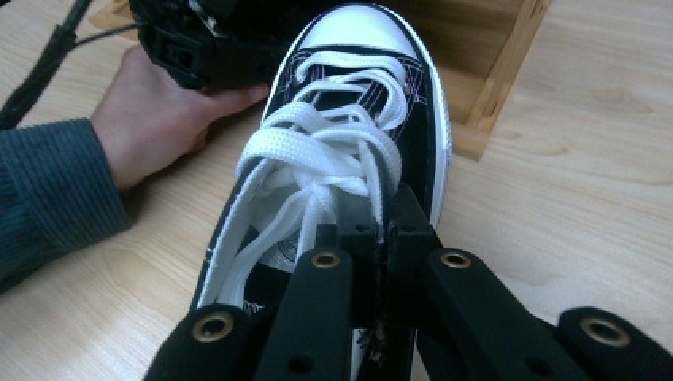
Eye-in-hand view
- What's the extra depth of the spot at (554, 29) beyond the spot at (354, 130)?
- 210 millimetres
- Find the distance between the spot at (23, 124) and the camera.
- 338 millimetres
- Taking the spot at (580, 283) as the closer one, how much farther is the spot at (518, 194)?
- 33 millimetres
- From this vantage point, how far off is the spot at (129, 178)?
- 234 millimetres
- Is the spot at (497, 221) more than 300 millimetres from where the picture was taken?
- No
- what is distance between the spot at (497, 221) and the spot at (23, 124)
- 439 millimetres
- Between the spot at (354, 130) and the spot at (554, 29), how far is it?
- 315 millimetres
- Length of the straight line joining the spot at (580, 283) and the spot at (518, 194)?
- 65 millimetres
